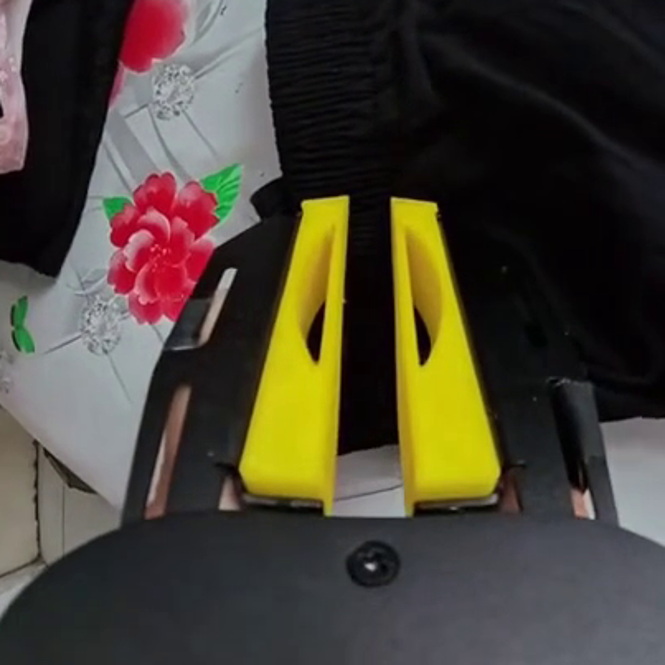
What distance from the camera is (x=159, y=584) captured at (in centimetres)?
5.5

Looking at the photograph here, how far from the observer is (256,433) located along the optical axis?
7.6cm

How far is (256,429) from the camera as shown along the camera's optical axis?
2.99 inches

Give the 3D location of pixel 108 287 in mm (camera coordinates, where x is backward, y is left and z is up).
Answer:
(-227, 116, 18)

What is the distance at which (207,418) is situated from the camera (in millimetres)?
77

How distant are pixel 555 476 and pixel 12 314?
30.4 centimetres

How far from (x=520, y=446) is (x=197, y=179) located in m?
0.188

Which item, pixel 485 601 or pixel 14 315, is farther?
pixel 14 315

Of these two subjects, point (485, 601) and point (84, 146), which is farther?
point (84, 146)

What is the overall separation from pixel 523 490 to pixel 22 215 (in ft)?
0.819

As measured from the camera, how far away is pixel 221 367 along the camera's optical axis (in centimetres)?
8.4

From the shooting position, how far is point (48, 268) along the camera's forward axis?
0.773 feet

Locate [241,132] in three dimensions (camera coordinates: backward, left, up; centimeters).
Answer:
(-19.6, 4.3, 8.9)

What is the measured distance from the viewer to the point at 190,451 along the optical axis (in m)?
0.074

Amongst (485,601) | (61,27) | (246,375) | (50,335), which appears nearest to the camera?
(485,601)

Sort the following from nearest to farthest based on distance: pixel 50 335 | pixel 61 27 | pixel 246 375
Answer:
pixel 246 375 → pixel 61 27 → pixel 50 335

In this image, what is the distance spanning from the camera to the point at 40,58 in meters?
0.185

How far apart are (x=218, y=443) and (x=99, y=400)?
0.627 feet

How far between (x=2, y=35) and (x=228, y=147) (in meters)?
0.112

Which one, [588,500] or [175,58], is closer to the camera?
[588,500]

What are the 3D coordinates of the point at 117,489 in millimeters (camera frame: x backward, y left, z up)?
(-242, 117, -90)

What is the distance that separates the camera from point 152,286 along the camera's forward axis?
0.217m

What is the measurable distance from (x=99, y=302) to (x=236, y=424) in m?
0.188
